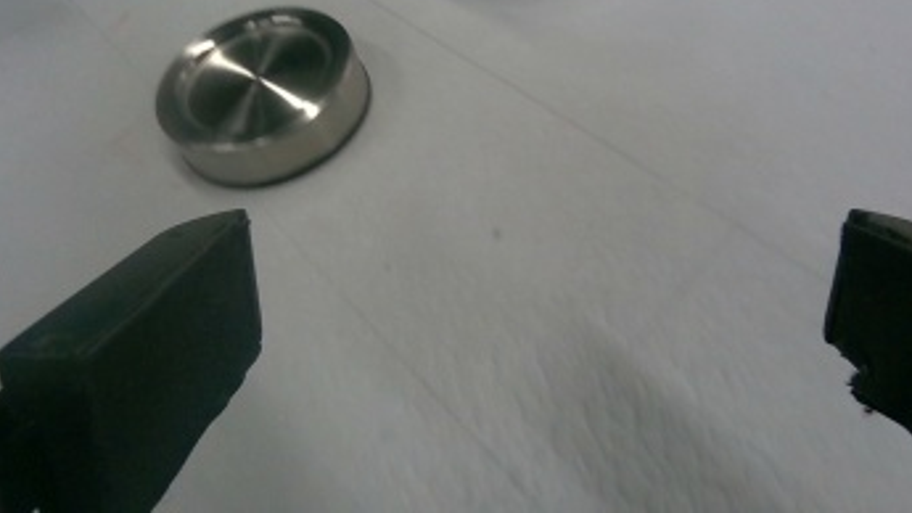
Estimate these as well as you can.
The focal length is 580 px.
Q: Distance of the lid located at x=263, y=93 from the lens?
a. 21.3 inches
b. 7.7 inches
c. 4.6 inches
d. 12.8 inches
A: b
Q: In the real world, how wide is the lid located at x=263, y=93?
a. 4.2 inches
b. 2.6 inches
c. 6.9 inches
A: b
